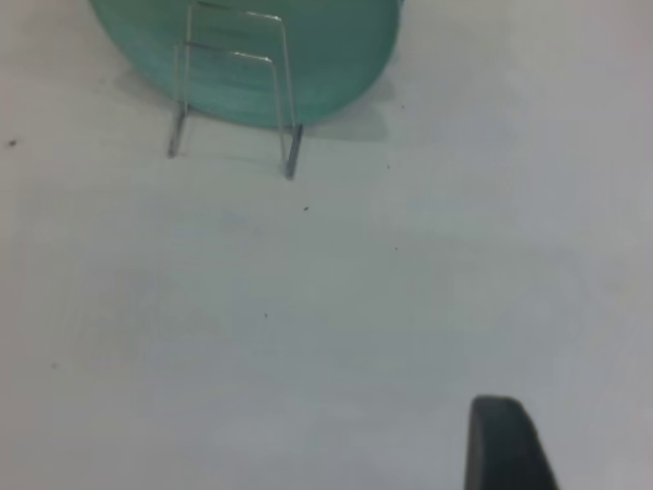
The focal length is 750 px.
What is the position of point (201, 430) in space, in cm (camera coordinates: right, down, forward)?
(-7.1, 10.6, 42.6)

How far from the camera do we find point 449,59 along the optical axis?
604 mm

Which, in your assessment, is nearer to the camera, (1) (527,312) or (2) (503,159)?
(1) (527,312)

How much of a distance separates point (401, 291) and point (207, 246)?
5.13 inches

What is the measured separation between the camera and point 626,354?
473 millimetres

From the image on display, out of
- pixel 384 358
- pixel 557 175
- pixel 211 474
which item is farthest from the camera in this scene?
pixel 557 175

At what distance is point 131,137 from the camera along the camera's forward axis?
1.766 ft

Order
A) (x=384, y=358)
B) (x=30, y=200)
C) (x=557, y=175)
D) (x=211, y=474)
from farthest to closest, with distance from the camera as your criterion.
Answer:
(x=557, y=175)
(x=30, y=200)
(x=384, y=358)
(x=211, y=474)

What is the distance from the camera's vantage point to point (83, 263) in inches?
18.87

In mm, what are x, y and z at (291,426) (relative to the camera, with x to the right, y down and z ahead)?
(-20, 105, 431)

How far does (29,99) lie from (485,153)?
334mm

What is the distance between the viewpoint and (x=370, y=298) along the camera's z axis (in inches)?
18.95

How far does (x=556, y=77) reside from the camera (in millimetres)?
602

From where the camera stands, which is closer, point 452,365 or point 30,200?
point 452,365

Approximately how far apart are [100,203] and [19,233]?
5.5cm

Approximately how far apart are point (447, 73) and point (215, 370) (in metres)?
0.30

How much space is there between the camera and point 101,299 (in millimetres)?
467

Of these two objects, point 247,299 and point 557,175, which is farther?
point 557,175

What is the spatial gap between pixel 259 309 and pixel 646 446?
9.58 inches

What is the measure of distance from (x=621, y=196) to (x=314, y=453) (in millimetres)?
291

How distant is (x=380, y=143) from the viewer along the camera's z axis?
55.3 centimetres

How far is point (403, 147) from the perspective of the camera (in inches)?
21.73

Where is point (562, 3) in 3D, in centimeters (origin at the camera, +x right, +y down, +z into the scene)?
(20.0, -20.5, 65.0)
